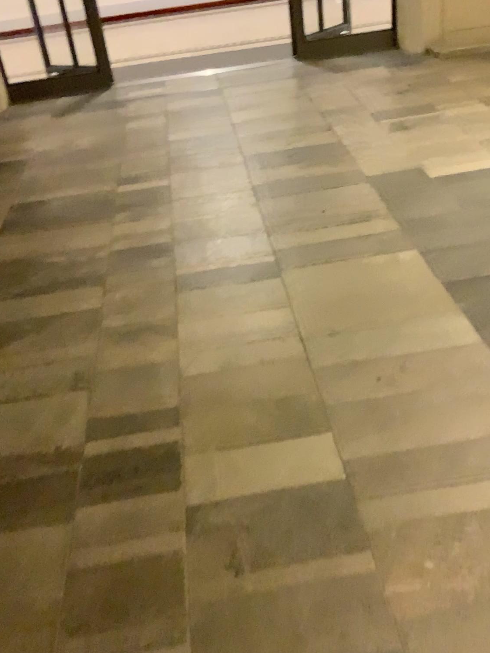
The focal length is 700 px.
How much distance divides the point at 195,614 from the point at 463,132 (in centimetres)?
345

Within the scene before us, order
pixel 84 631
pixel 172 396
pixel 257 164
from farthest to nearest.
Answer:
pixel 257 164 → pixel 172 396 → pixel 84 631

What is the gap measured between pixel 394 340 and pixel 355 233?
898 millimetres

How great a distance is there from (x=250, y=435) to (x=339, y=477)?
32 cm

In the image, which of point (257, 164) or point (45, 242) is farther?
point (257, 164)

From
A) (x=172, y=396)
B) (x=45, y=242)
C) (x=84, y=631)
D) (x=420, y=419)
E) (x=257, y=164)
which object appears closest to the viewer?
(x=84, y=631)

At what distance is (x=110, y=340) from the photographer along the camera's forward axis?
2662 mm

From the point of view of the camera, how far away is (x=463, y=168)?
12.1 ft

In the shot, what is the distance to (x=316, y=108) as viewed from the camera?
4.92 m

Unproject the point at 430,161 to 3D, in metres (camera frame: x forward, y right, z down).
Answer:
(3.82, 1.01, -0.90)

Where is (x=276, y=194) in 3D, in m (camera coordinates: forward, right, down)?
(3.68, 0.17, -0.69)

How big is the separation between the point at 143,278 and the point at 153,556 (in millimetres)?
1533

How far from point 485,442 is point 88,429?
3.99 feet

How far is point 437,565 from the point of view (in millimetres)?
1622

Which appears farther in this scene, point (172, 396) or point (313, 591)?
point (172, 396)

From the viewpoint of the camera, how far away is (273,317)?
266 centimetres

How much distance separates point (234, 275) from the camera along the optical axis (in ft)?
9.79

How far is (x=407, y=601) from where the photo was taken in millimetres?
1547

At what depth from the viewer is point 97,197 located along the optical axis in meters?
3.97

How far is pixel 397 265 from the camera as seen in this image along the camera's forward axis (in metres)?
2.89

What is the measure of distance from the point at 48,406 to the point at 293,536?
1028 mm

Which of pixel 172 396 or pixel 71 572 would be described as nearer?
pixel 71 572

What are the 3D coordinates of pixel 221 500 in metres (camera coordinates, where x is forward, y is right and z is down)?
(1.89, -0.06, 0.47)
